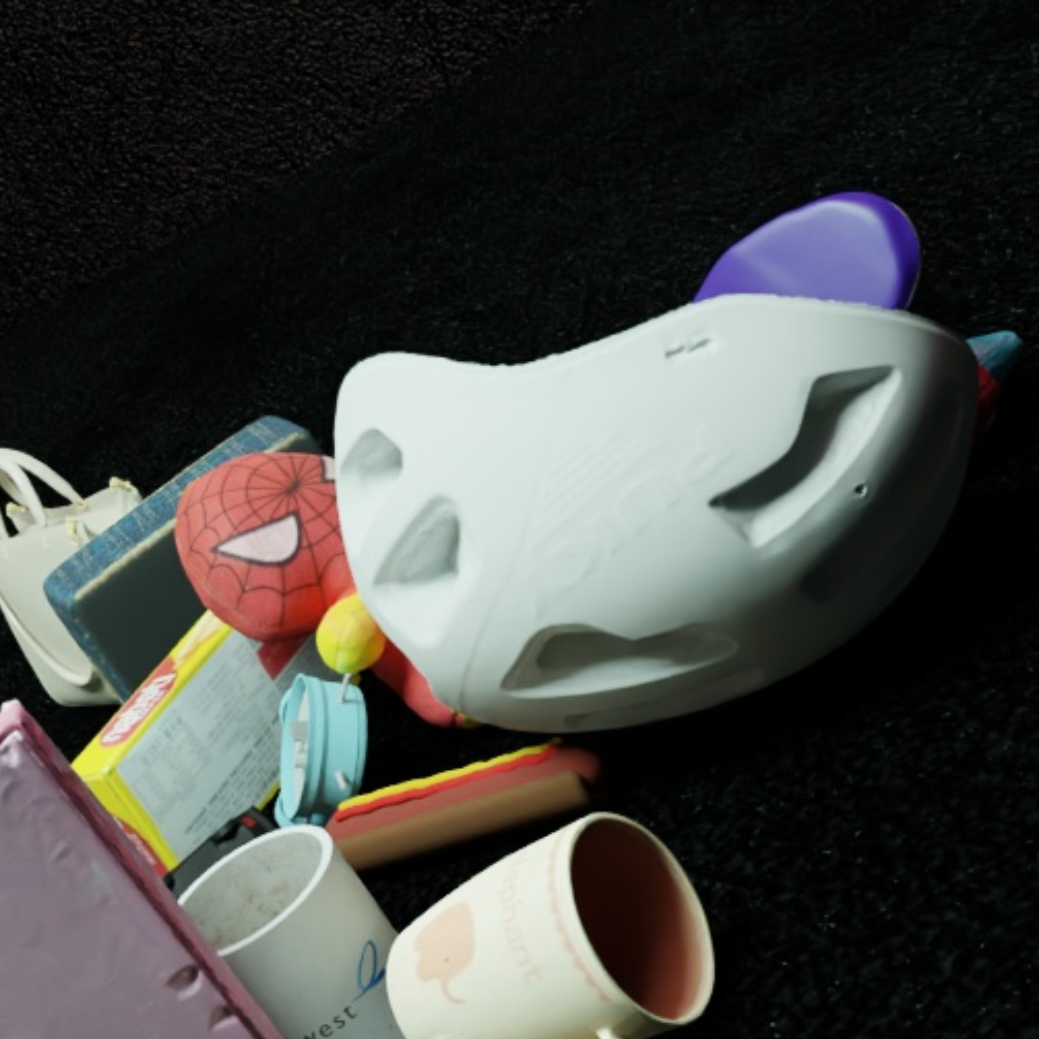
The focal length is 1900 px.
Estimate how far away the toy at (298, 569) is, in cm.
101.3
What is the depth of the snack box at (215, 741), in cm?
108.3
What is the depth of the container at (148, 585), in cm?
118.0
